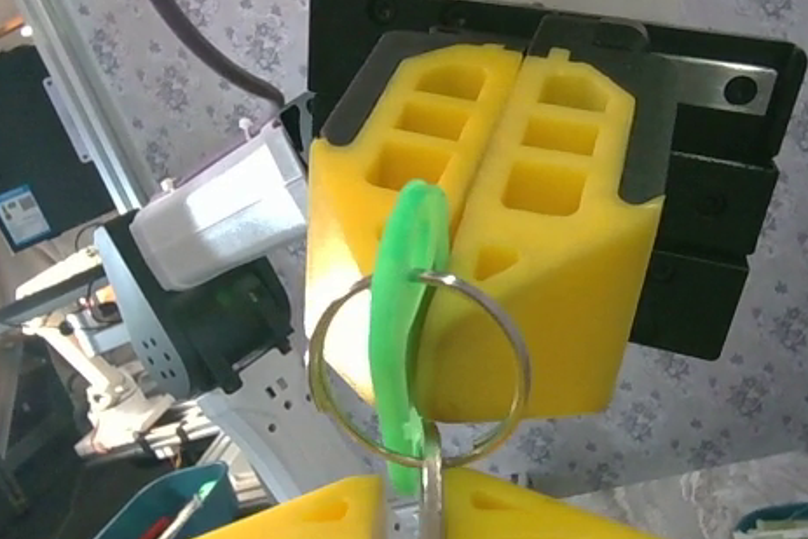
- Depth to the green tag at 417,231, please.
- Depth: 6.9 cm.
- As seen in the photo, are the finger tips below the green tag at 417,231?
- Yes.
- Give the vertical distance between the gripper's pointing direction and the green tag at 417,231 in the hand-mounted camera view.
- 4.4 cm up relative to the gripper axis.
